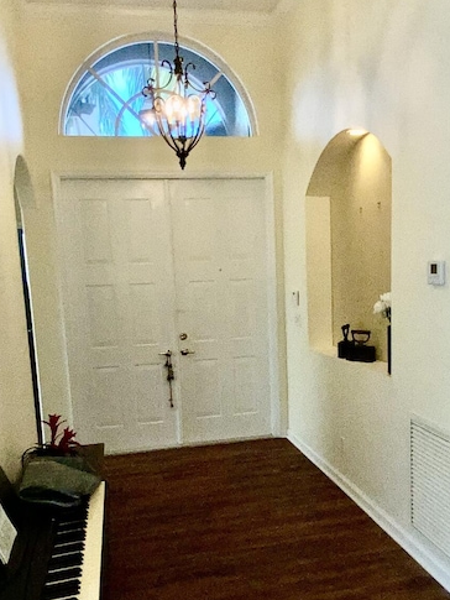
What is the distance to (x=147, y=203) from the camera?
4.83 meters

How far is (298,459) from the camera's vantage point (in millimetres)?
4507

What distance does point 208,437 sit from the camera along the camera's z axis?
198 inches

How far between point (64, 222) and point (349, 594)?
135 inches

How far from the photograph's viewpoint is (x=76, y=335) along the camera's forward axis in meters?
4.76

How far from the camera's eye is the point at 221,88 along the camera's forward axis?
197 inches

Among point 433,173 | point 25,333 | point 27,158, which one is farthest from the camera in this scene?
point 27,158

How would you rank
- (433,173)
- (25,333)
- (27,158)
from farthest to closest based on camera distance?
(27,158) > (25,333) > (433,173)

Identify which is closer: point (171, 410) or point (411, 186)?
point (411, 186)

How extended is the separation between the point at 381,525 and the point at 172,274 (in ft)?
8.53

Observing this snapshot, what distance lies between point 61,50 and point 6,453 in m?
3.25

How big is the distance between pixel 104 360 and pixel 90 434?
0.65 metres

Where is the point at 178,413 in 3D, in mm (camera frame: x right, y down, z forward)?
(-399, 994, 4948)

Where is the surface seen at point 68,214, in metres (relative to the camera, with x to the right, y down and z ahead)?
(-1.23, -0.66, 4.70)

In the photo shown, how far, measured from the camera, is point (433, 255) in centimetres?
267

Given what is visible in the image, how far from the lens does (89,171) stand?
15.4 feet

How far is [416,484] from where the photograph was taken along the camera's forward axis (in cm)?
289

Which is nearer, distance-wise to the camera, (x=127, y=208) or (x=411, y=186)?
(x=411, y=186)

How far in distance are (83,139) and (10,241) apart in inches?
66.6

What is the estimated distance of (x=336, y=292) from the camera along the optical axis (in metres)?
4.58

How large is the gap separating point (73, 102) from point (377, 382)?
3251 mm

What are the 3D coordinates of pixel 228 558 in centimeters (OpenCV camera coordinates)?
(2, 140, 302)

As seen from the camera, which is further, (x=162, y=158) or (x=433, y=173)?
(x=162, y=158)
